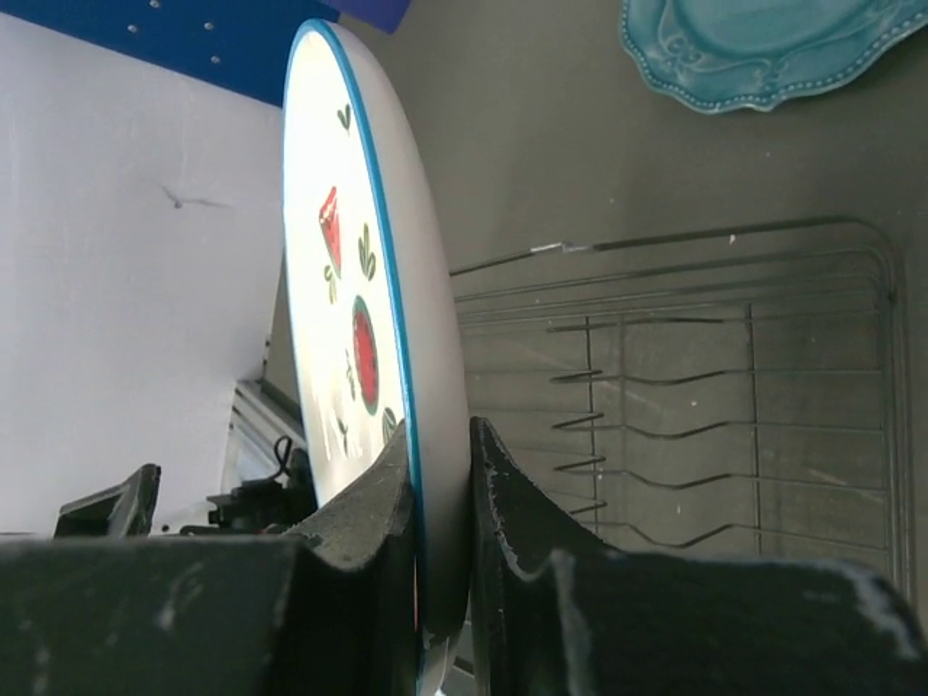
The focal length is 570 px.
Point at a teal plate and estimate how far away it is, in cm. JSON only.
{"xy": [714, 54], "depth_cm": 34.6}
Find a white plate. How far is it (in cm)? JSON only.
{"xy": [371, 300], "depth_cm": 18.4}
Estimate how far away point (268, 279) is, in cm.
87.1
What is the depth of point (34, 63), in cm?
61.0
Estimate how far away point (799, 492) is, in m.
0.323
